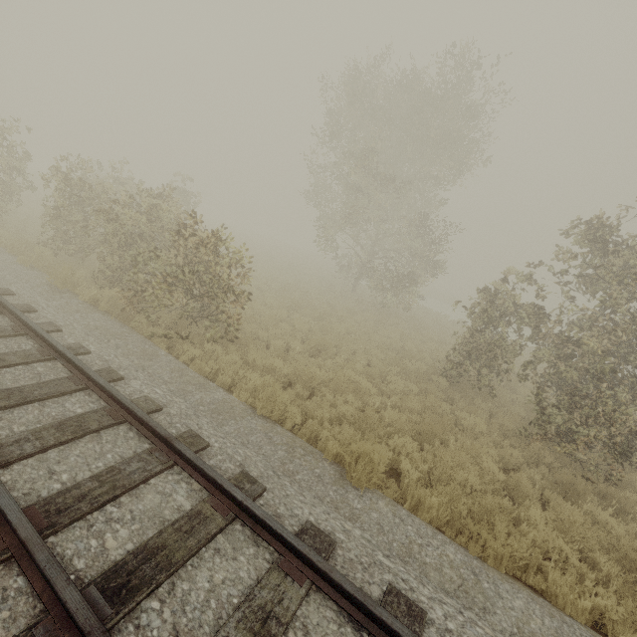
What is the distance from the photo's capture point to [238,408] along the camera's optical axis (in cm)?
578

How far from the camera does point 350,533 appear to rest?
12.6ft

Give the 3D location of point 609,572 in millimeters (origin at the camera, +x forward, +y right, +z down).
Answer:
(4980, 4552, 3977)

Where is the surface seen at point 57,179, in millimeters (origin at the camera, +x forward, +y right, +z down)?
(10141, -8318, -4421)

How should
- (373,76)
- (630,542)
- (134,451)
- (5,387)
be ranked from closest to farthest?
(134,451), (5,387), (630,542), (373,76)

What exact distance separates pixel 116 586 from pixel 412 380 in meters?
9.17

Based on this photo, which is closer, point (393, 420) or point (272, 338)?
point (393, 420)

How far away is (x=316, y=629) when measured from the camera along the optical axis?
109 inches

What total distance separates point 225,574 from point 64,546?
4.71 feet

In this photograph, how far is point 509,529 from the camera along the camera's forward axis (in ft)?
16.7

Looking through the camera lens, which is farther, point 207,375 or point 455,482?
point 207,375

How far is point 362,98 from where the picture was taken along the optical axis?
17.3m

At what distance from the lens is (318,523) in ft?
12.5

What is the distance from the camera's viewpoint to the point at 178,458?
4.00 m

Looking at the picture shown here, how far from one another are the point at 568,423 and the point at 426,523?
5727 millimetres

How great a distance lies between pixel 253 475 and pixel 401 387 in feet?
20.2

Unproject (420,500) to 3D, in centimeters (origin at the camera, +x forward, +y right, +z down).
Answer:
(510, 163, 291)

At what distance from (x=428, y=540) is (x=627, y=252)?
8882mm

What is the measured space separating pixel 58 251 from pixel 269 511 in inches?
523

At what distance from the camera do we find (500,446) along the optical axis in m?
8.23

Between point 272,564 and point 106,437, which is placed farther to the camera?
point 106,437

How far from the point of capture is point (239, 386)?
6.90 metres

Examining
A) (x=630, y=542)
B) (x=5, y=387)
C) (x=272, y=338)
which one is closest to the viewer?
(x=5, y=387)
